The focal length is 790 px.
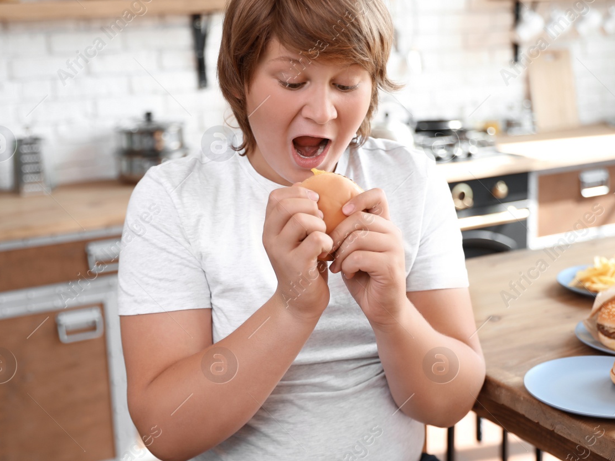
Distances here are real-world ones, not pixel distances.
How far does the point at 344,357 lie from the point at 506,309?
39 centimetres

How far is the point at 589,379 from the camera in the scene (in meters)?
1.11

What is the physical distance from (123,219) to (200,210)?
3.97 ft

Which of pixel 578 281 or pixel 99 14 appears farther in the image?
pixel 99 14

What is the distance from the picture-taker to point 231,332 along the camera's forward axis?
115 centimetres

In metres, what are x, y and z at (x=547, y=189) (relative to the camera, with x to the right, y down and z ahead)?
(0.95, -0.16, 3.09)

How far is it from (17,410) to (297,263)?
167 centimetres

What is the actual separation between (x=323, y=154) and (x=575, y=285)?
62cm

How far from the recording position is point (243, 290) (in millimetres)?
1173

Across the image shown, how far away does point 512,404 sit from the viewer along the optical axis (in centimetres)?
112

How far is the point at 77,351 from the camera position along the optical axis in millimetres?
2402

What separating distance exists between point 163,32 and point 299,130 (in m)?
2.05

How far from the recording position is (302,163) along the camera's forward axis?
1.15m

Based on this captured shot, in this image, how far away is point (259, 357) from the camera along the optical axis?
105 cm

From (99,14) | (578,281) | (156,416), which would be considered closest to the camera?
(156,416)

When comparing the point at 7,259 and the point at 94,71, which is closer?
the point at 7,259

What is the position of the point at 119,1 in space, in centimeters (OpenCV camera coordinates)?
(-63, -77, 270)

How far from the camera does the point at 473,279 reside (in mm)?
1617

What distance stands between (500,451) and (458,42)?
1845 mm

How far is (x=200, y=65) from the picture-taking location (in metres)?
3.08

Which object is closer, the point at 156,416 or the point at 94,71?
the point at 156,416

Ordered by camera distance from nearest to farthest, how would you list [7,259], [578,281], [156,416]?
[156,416]
[578,281]
[7,259]

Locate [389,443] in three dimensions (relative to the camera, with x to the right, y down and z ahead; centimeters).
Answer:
(13, 33, 120)
